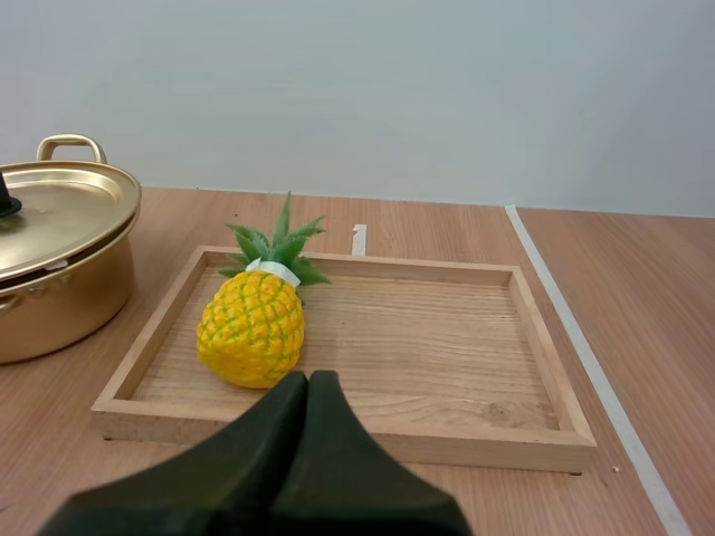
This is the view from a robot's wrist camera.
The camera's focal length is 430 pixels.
Question: What's the distance from my viewpoint to point column 501, row 60 (cm)?
Answer: 40 cm

Question: What's the straight distance from point column 74, row 468 over to point column 498, row 296 (cm)?
Answer: 30 cm

Question: How far into the scene is point column 92, row 241, counting from the camera (cm)?
Answer: 25 cm

Question: What's the z-distance of point column 487, row 232 from the camera (cm)?
Answer: 44 cm

Question: distance camera point column 201, row 170
In cm, please.
Answer: 48 cm

Question: I'd like the distance from the camera to point column 74, row 468. In cm, please.
Answer: 22 cm

Question: I'd like to know the distance between point column 501, row 60 and point column 92, row 241. In cm, please.
Answer: 37 cm

Question: Work out which of point column 498, row 296 and point column 76, row 247 is closer to the camera.
Answer: Point column 76, row 247

